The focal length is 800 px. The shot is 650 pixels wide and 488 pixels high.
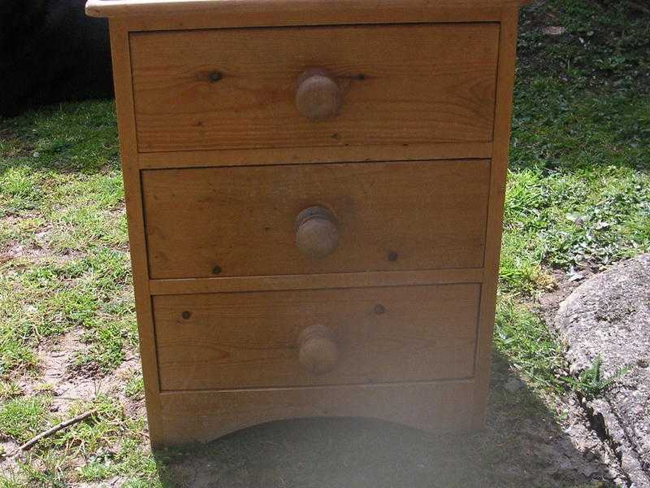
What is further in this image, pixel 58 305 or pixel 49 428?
pixel 58 305

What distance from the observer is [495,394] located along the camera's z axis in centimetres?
232

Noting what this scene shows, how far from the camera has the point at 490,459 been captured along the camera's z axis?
2.05 meters

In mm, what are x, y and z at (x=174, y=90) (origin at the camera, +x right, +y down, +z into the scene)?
(-322, -327, 1705)

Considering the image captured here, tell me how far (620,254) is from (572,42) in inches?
112

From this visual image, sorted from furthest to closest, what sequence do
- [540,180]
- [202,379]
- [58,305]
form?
[540,180] > [58,305] > [202,379]

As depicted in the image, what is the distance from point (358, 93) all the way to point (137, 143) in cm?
49

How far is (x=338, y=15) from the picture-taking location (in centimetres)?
165

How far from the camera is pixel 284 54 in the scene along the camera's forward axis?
168 cm

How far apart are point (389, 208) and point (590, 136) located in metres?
2.67

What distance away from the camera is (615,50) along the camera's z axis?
17.3 feet

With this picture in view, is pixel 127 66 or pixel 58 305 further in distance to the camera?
pixel 58 305

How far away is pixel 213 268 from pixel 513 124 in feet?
9.83

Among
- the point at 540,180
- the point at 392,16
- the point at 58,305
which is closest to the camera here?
the point at 392,16

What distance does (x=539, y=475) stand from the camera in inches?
79.1

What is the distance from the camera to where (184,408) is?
6.72 ft

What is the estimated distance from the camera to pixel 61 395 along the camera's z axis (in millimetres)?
2369

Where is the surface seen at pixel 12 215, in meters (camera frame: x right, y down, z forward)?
(-1.39, -0.13, 3.56)

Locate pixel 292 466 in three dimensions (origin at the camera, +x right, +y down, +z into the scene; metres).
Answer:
(-0.08, 0.57, 2.05)

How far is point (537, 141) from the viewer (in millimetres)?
4156

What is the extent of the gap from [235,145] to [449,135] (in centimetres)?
48

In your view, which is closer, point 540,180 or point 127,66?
point 127,66

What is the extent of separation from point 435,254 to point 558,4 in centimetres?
458
